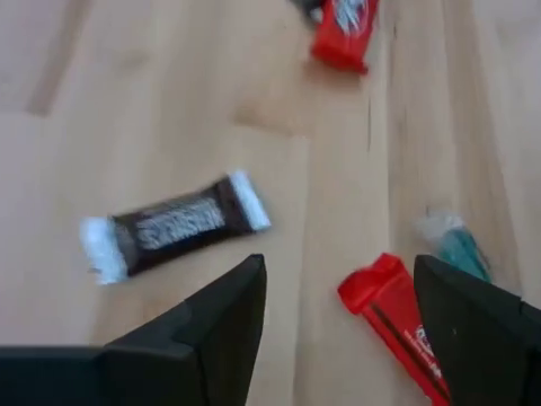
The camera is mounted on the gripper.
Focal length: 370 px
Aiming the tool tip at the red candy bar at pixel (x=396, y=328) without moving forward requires thirty millimetres right and fifty-five millimetres down.
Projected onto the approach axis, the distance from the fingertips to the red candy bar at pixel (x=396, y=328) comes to forty-two millimetres.
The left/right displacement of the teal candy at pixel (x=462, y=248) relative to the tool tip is sixty-seven millimetres right.
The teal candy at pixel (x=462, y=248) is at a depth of one hundred eighty-four millimetres.
